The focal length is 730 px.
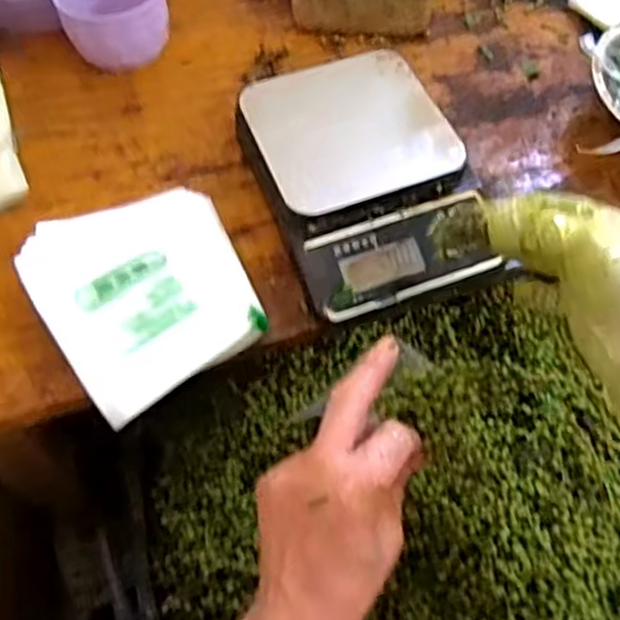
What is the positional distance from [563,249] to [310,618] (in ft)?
0.663

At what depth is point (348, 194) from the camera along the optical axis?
0.520m

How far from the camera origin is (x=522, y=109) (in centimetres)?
62.5

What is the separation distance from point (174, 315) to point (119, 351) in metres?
0.041

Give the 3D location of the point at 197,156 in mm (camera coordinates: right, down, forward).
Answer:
(-93, -129, 607)

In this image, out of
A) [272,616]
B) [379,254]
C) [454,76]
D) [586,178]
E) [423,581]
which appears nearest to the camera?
[272,616]

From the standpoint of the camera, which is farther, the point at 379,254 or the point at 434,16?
the point at 434,16

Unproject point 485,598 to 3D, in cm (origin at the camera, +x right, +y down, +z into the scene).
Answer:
(10.7, 17.2, 45.6)

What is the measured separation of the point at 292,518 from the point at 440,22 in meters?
0.525

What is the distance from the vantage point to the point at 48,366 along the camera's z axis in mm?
519

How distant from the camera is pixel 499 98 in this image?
62.7 centimetres

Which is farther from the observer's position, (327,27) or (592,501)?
(327,27)

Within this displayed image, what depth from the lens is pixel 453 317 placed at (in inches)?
23.37

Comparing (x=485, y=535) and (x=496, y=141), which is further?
(x=496, y=141)

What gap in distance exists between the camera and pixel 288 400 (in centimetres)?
54.7

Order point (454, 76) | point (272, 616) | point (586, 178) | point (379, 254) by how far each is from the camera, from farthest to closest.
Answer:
point (454, 76)
point (586, 178)
point (379, 254)
point (272, 616)

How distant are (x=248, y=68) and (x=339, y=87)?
0.134m

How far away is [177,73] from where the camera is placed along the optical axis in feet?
2.154

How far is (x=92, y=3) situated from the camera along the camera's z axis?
62.0 cm

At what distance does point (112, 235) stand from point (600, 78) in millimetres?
402

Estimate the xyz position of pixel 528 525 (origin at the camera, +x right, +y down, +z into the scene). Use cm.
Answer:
(14.1, 13.7, 47.8)

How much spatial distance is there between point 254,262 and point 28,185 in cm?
19.7

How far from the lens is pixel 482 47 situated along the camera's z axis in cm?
66.8
